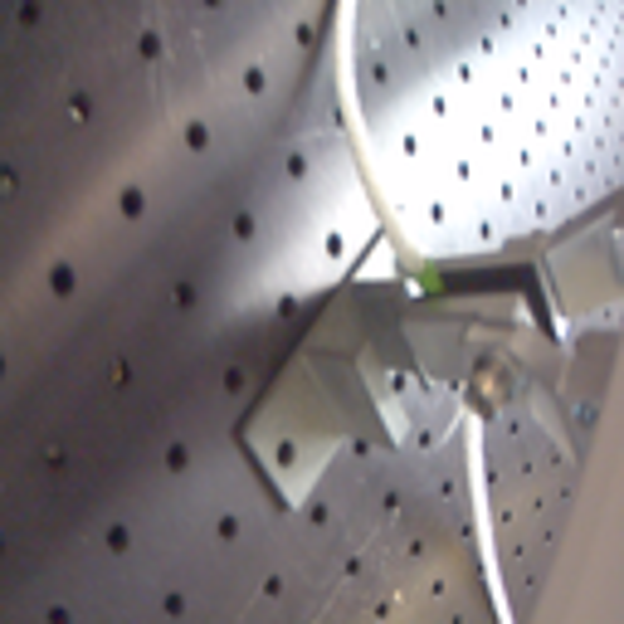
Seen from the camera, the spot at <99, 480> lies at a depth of 129 millimeters.
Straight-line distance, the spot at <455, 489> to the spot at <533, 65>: 175 millimeters.
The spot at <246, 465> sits 156 millimeters from the camera.
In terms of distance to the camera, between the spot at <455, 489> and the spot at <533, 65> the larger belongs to the spot at <533, 65>.
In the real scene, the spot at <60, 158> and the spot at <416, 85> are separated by 137 millimeters, point to point.
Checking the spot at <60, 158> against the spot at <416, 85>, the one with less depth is the spot at <60, 158>.
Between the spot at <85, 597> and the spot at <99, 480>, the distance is 27 millimeters.
